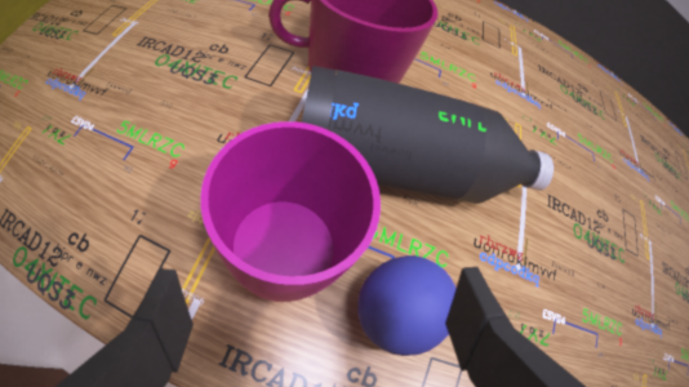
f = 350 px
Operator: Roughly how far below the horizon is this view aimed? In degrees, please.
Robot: 60
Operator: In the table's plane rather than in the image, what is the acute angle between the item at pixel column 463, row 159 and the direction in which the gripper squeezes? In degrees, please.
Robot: 7
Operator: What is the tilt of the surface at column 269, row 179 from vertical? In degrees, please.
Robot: 5
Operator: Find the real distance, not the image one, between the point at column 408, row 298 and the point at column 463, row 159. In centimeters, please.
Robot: 9.3
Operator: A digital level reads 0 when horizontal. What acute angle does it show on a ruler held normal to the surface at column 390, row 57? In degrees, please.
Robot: 4
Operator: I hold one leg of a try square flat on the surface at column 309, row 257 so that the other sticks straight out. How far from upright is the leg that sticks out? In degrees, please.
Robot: 0
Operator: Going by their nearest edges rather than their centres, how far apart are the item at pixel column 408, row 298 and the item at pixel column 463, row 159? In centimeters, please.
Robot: 4.7
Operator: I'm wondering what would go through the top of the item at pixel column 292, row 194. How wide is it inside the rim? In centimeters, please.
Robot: 7.2
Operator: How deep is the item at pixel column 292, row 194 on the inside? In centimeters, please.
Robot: 7.3
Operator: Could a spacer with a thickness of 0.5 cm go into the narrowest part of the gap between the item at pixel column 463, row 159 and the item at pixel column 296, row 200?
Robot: yes
